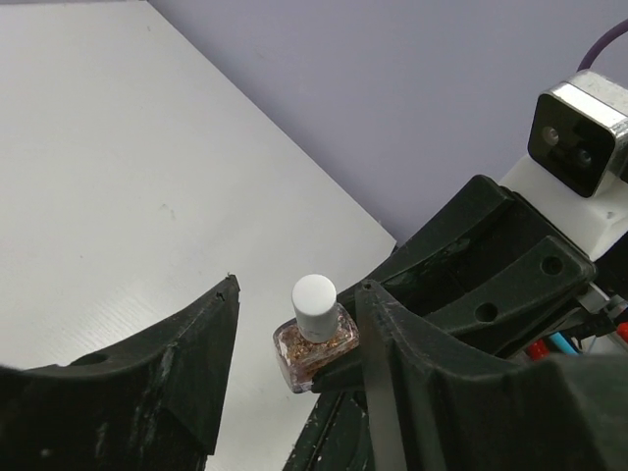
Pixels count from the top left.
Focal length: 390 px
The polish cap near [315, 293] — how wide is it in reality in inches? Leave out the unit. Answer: 0.6
